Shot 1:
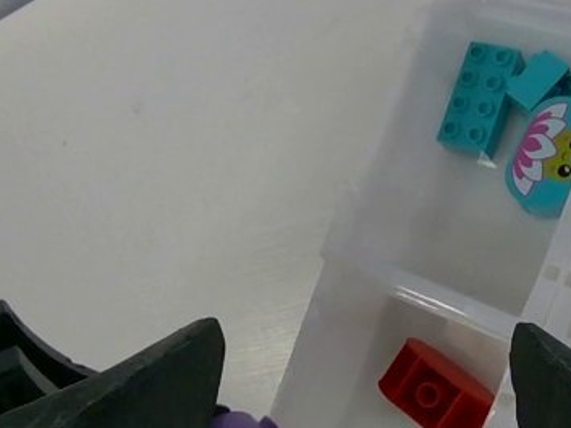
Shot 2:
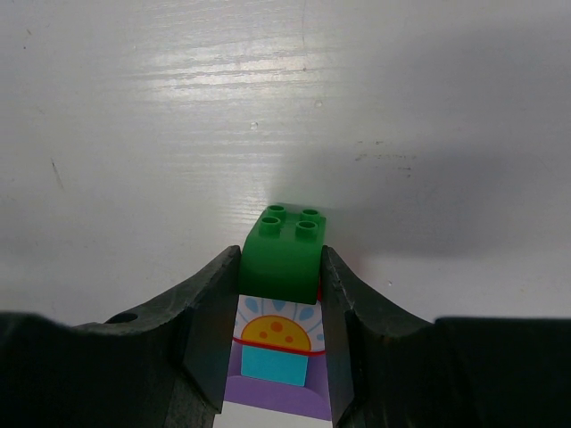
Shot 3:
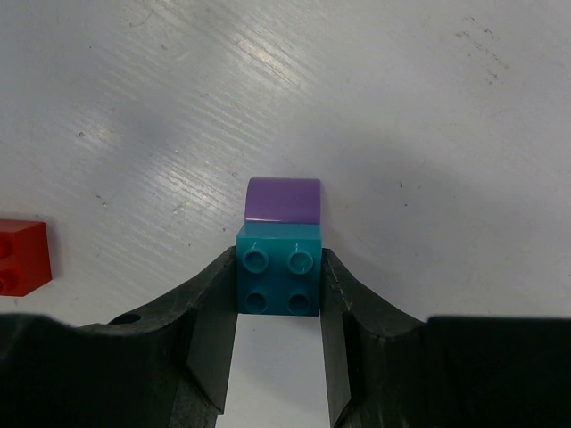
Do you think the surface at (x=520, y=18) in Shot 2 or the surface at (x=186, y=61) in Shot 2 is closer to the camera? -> the surface at (x=520, y=18) in Shot 2
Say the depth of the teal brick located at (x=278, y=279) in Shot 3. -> 132 millimeters
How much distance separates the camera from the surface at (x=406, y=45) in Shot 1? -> 330 millimeters
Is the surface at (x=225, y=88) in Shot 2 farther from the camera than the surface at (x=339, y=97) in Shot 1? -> no
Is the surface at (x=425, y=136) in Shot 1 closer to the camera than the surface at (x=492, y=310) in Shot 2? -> no
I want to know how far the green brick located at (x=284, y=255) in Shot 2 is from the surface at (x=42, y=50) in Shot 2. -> 147 millimeters
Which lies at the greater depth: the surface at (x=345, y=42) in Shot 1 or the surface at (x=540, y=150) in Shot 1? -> the surface at (x=345, y=42) in Shot 1
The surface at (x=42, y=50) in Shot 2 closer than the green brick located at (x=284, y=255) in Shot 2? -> no
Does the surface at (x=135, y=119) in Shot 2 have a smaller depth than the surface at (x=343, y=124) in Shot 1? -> yes
